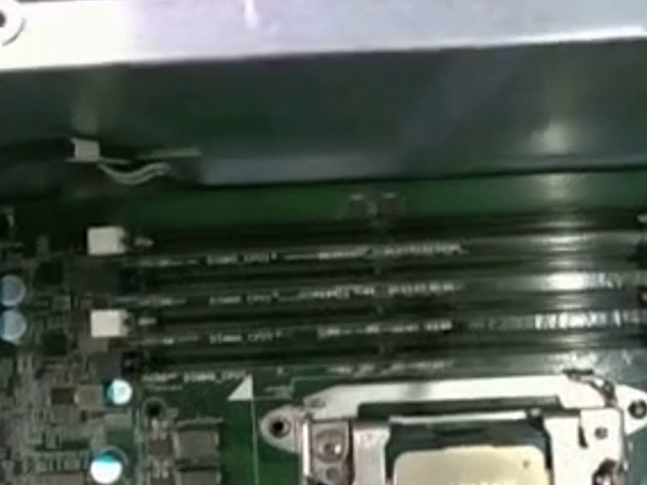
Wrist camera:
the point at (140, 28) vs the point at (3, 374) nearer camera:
point at (140, 28)
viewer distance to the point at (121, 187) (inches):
8.9
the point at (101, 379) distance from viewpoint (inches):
9.0
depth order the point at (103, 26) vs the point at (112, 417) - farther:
point at (112, 417)
